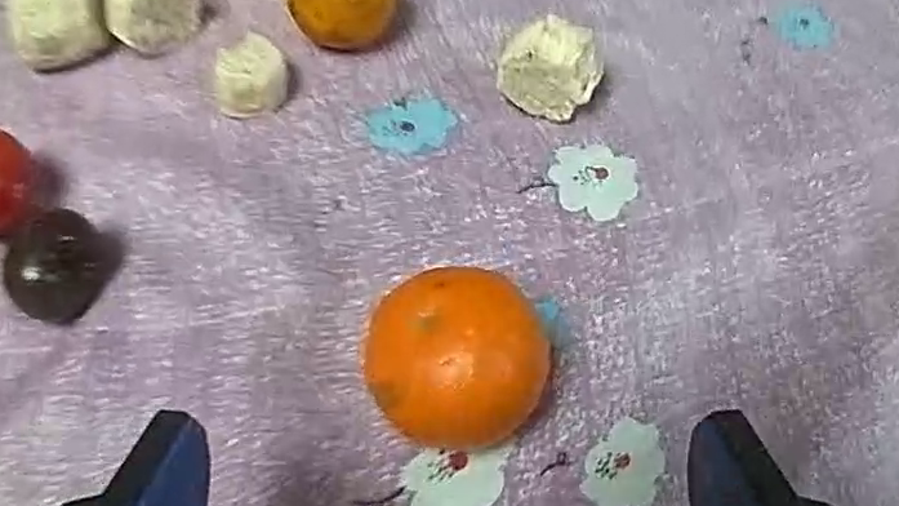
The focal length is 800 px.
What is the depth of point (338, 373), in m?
0.160
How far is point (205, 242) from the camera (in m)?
0.182
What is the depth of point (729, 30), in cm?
22.0
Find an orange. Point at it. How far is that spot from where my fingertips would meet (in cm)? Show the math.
Where the fingertips would meet: at (451, 439), depth ≈ 12.9 cm
Orange: at (454, 356), depth ≈ 13.3 cm
Forward = object depth − fingertip depth = 13.3 − 12.9 = 0.4 cm
Right of the fingertips ≈ 0.1 cm
Down from the fingertips ≈ -1.3 cm
Straight-line distance = √(forward² + right² + down²) = √(0.4² + 0.1² + (-1.3)²) = 1.4 cm
